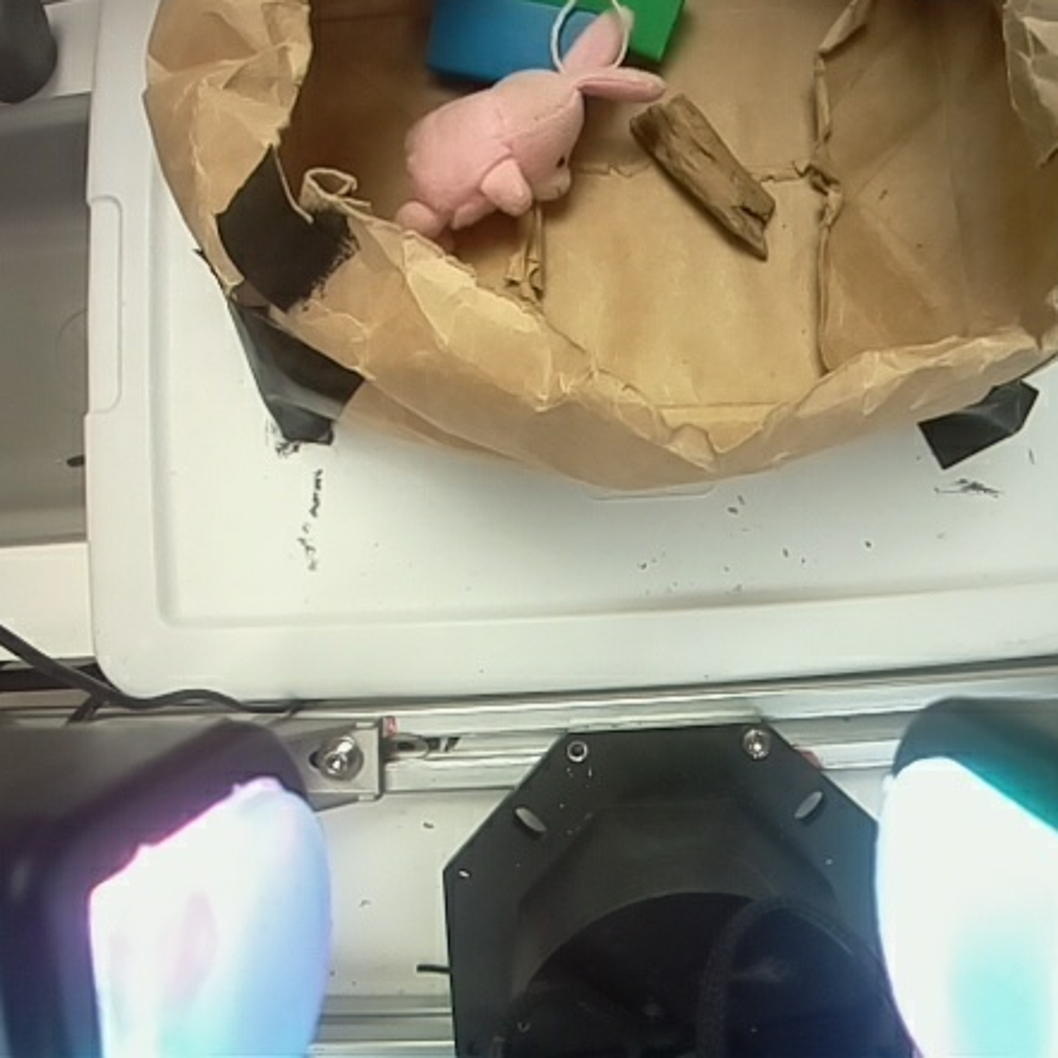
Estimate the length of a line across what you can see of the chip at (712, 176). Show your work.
Real size ≈ 2.1 cm
Edges: (689, 197), (733, 157)
Size in pixels = √((733 - 689)² + (197 - 157)²) = 59 px
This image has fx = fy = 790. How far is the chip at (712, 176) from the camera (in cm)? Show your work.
Distance = focal length × real size / size in pixels = 790 × 2.1 / 59 = 28.1 cm
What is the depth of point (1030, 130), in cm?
21.0
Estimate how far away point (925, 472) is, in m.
0.283
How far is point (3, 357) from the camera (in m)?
0.316
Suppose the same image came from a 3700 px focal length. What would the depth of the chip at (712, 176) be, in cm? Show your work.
Distance = focal length × real size / size in pixels = 3700 × 2.1 / 59 = 131.7 cm
